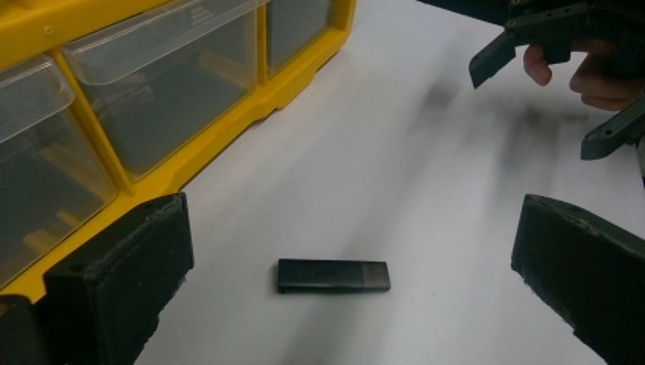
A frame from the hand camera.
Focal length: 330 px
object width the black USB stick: 1.7 cm
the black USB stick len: 6.1 cm
